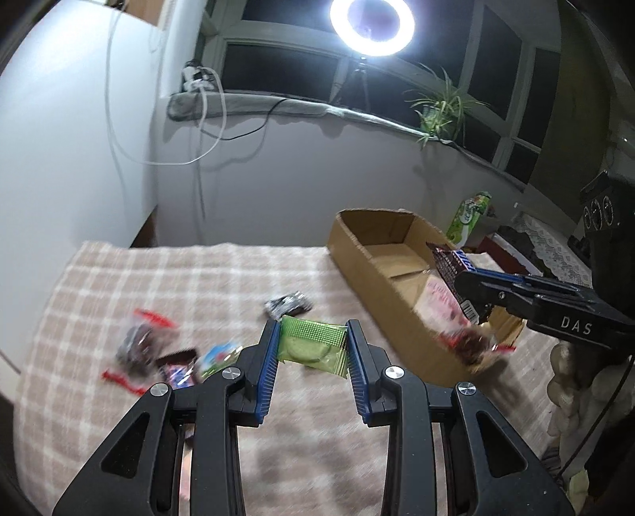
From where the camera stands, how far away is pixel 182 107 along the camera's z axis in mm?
452

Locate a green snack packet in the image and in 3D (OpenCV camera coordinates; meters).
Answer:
(312,344), at (0.000, 0.038, 0.112)

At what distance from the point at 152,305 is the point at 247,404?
0.670ft

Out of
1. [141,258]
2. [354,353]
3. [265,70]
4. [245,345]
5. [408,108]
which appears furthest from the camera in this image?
[265,70]

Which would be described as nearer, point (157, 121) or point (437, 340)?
point (437, 340)

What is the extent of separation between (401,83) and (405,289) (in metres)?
1.453

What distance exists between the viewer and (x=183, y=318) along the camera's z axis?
0.212 m

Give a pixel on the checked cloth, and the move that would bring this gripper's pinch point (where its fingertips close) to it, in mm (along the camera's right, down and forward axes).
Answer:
[222, 274], offset (-104, -23, 138)

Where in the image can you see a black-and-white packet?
[289, 304]

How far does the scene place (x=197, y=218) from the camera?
26.34 inches

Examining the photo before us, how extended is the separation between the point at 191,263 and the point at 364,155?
0.584 m

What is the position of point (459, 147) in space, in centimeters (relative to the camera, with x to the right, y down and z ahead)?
(52.2, -41.5, 68.5)

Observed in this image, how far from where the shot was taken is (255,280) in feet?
0.899

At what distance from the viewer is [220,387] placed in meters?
0.069

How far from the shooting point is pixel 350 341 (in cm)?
10.5

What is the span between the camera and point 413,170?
0.718m

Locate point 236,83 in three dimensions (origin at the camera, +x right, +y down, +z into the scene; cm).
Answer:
(-41.1, -97.2, 100.1)

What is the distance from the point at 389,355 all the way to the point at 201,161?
0.631 metres

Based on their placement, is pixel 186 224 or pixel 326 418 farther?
pixel 186 224

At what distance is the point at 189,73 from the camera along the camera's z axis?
519 mm
